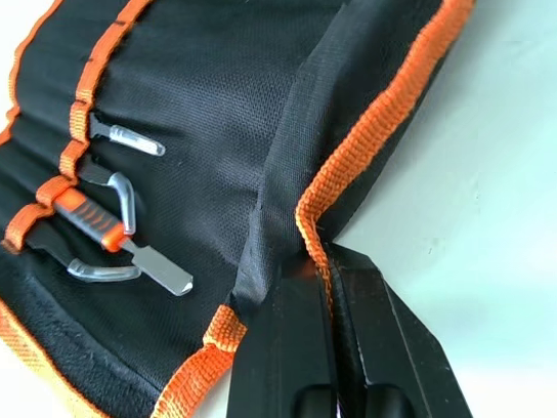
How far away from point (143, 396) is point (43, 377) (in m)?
0.035

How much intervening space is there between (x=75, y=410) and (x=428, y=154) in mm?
114

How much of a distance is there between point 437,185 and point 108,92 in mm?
113

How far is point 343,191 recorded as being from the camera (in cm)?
9.2

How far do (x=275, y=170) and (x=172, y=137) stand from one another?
48 millimetres

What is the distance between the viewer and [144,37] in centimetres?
14.2

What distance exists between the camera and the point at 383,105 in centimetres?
8.6

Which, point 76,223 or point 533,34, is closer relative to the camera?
point 533,34

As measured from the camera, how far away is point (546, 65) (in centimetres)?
9.8

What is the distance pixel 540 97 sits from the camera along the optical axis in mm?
96

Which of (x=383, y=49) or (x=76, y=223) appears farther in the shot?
(x=76, y=223)

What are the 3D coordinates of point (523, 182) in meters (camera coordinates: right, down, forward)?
(0.058, -0.006, 0.094)

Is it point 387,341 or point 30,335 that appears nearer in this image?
point 387,341

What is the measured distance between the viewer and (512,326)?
0.089 metres

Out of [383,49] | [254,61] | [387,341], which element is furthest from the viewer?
[254,61]

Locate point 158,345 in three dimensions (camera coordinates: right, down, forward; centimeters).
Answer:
(-3.2, 3.6, 10.5)

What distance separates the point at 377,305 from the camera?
0.223 feet

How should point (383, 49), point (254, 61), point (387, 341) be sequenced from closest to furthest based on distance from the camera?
1. point (387, 341)
2. point (383, 49)
3. point (254, 61)

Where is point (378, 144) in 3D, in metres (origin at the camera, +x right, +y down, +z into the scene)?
(0.022, -0.014, 0.090)

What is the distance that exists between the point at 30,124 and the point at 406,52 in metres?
0.153

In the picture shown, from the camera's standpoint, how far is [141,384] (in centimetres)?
10.0

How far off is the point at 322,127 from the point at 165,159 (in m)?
0.059

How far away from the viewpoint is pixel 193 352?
10.0 centimetres
